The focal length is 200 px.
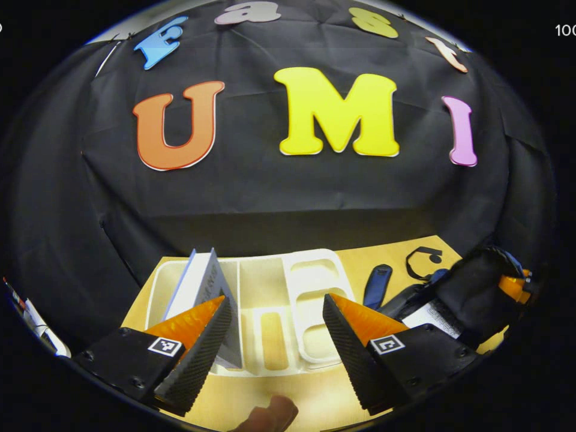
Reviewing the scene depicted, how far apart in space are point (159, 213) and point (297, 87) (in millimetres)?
549

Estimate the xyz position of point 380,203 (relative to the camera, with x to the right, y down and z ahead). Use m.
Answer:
(0.273, -0.043, 0.510)

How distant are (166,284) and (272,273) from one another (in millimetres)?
211

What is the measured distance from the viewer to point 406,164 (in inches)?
18.14

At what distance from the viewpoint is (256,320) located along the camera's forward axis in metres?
0.354

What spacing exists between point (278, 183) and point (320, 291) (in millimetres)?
313

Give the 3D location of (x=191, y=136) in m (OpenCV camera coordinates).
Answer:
(-0.244, -0.232, 0.398)

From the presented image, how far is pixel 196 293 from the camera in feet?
0.582

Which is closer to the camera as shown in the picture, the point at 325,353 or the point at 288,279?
the point at 325,353

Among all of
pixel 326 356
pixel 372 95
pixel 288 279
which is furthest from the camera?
pixel 372 95

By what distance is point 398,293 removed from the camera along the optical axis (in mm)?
399

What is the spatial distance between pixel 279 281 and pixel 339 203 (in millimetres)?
291

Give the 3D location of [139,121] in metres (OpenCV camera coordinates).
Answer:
(-0.420, -0.312, 0.350)

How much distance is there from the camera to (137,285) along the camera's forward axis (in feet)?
1.877

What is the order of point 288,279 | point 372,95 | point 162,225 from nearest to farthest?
point 288,279 → point 372,95 → point 162,225

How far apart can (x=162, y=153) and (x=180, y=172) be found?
8.6 centimetres

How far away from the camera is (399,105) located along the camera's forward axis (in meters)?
0.385

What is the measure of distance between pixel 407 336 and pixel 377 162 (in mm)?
504

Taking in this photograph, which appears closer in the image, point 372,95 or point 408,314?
point 408,314

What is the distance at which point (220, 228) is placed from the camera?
1.678 ft

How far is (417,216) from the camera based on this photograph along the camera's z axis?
0.548 m

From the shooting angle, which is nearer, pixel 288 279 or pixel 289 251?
pixel 288 279

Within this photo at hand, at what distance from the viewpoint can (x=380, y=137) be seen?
433 mm
